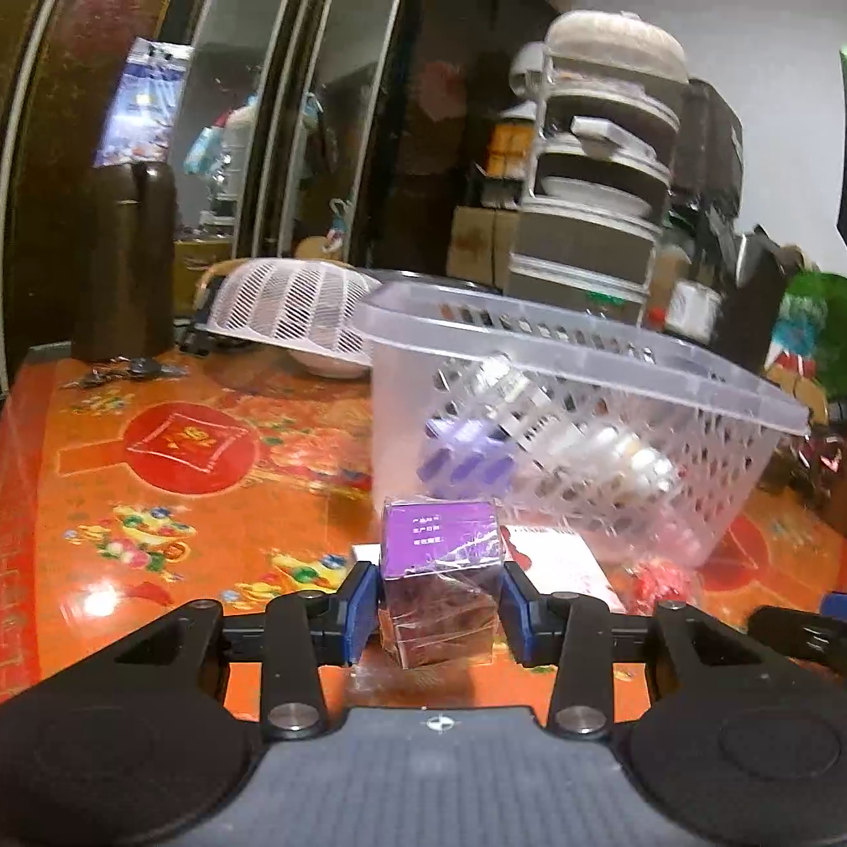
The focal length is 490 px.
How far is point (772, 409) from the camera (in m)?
0.22
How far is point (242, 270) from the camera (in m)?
0.46
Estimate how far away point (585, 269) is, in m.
0.66
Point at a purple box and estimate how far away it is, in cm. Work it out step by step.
Position in the image: (441, 551)
Endpoints: (384, 584), (500, 583)
Apparent size = √((500 - 384)² + (584 - 583)²) = 116 px
Actual size ≈ 3.3 cm
Depth = focal length · actual size / apparent size = 490 · 3.3 / 116 = 13.9 cm
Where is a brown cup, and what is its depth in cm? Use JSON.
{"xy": [846, 507], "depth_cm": 38.4}
